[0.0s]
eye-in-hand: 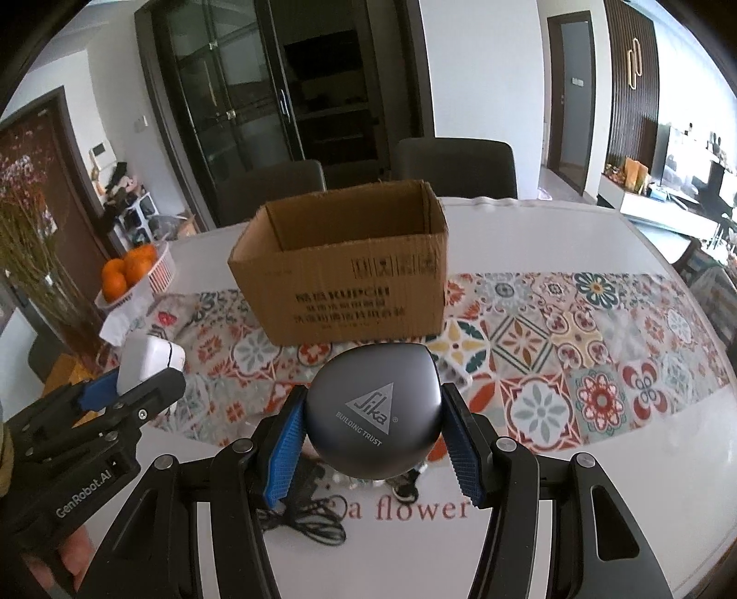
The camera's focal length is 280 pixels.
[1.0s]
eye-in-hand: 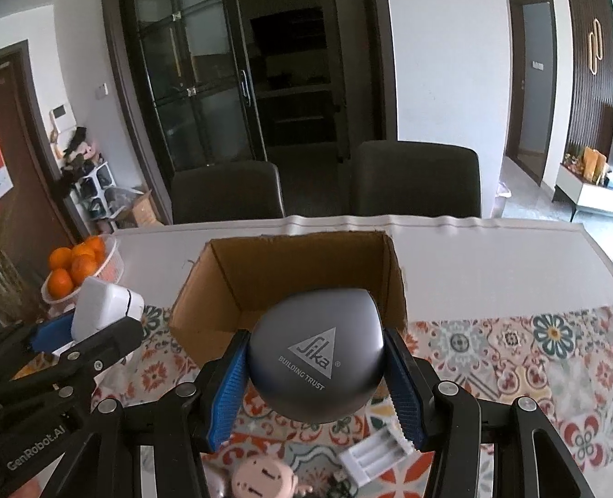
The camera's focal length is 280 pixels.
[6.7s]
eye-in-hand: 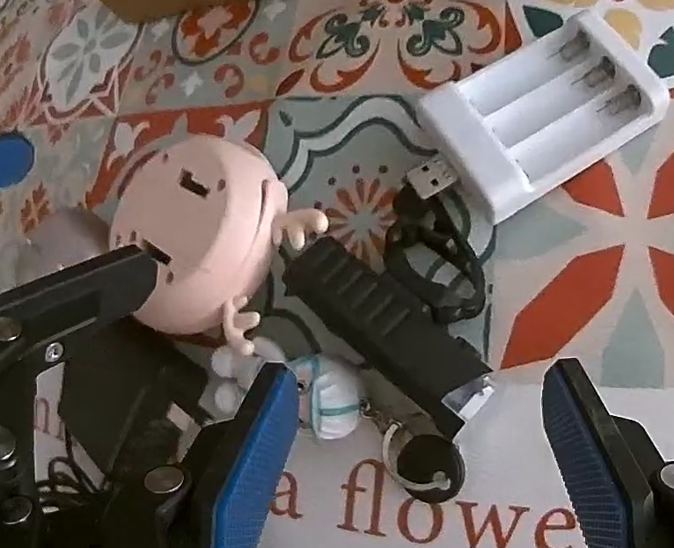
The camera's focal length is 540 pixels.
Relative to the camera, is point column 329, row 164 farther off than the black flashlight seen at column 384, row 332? yes
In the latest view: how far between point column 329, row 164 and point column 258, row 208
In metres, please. 0.043 meters
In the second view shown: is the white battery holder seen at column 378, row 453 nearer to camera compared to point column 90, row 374 no
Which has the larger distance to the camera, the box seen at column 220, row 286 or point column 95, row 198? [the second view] point column 95, row 198
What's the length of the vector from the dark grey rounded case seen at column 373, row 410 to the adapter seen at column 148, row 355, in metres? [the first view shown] 0.121 meters
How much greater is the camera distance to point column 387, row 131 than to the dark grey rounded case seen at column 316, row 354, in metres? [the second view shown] 1.152 meters
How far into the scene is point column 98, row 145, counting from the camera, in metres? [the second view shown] 1.489 meters
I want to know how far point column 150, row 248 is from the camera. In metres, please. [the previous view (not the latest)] 0.667 meters
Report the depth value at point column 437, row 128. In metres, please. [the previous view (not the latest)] 1.186 meters
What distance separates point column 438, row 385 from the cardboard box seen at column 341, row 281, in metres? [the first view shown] 0.195 meters
